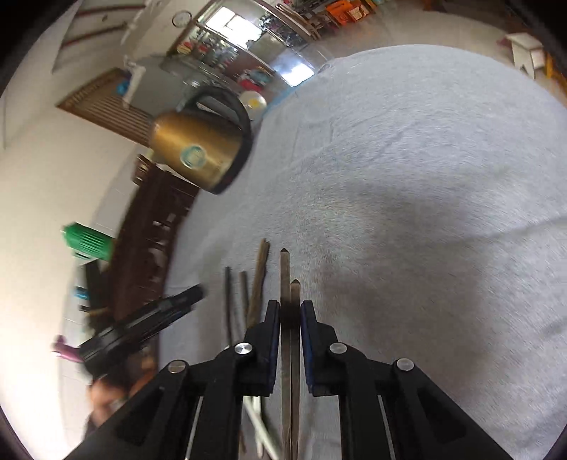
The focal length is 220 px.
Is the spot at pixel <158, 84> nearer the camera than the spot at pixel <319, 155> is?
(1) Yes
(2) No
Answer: (2)
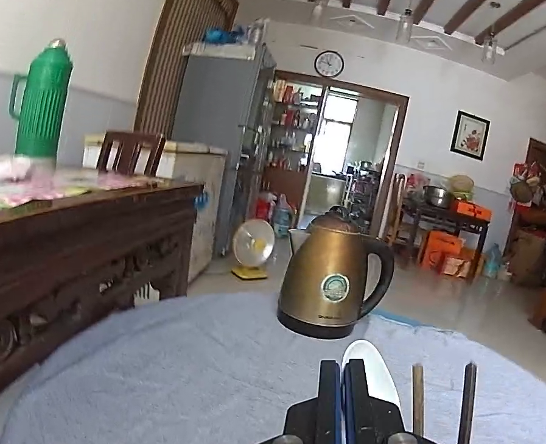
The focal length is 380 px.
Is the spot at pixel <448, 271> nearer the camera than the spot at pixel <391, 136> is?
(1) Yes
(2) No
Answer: (1)
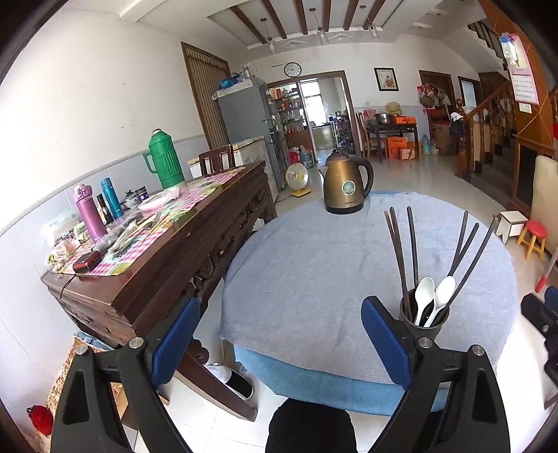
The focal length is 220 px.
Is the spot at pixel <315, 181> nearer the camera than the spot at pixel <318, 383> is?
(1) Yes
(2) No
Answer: (2)
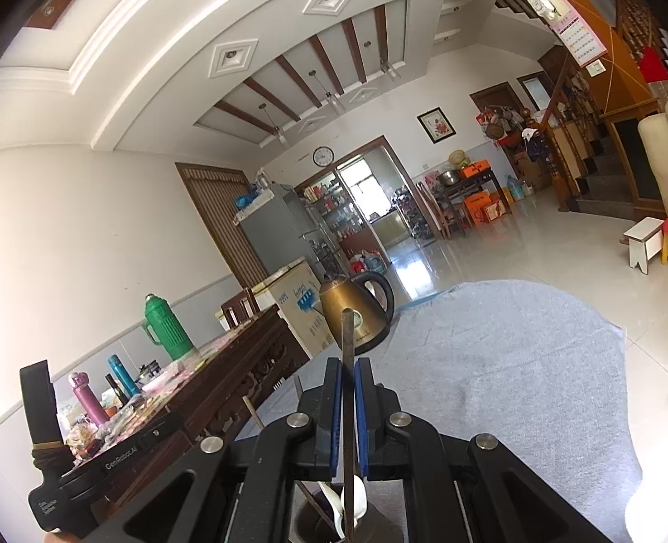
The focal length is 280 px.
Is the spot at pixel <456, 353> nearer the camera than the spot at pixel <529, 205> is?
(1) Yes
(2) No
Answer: (1)
